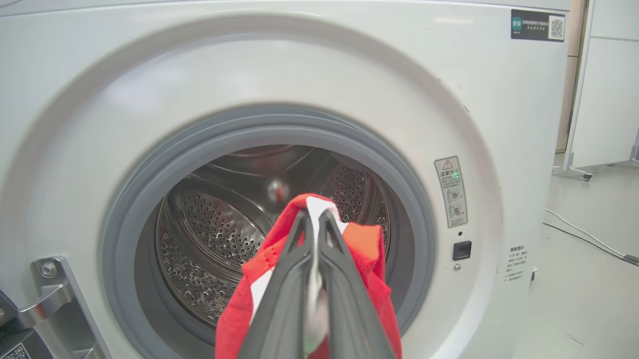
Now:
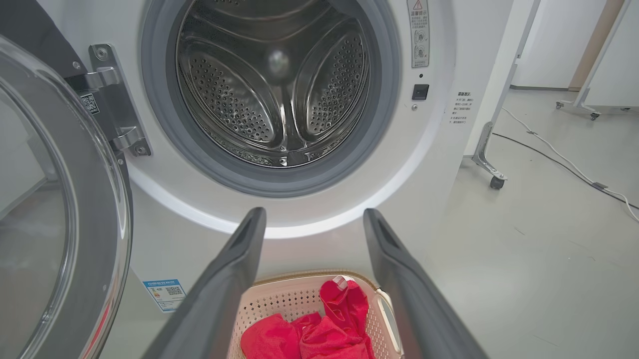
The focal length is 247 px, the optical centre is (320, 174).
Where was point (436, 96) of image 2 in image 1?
[482, 253]
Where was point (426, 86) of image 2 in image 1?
[468, 242]
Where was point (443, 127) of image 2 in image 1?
[497, 289]
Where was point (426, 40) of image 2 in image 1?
[461, 197]
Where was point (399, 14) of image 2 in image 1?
[427, 175]
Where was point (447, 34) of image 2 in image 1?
[486, 189]
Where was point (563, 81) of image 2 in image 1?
hidden
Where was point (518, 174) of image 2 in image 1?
[544, 260]
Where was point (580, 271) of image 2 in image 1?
out of view
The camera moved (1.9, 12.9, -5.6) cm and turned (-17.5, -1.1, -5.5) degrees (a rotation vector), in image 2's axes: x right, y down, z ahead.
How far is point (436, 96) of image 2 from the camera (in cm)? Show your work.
Same point in image 1: (482, 253)
Lens distortion: small
With the camera's turn undone = (482, 253) rotated by (17.5, 1.1, 5.5) degrees = (475, 190)
Disparity in y = 190 - 96 = 94 px
Pixels from centre = 190 - 174 = 16 px
Depth = (focal length * move down - pixels from centre * move ahead) / disparity = (247 * 12.9 - 16 * (-5.6)) / 94 = (3186.3 - (-89.6)) / 94 = 3275.9 / 94 = 34.9 cm
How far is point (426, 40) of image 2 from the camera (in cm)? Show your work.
Same point in image 1: (461, 197)
Lens distortion: small
With the camera's turn undone = (461, 197) rotated by (17.5, 1.1, 5.5) degrees = (470, 135)
Disparity in y = 135 - 40 = 95 px
Pixels from centre = 135 - 174 = -39 px
Depth = (focal length * move down - pixels from centre * move ahead) / disparity = (247 * 12.9 - (-39) * (-5.6)) / 95 = (3186.3 - 218.4) / 95 = 2967.9 / 95 = 31.2 cm
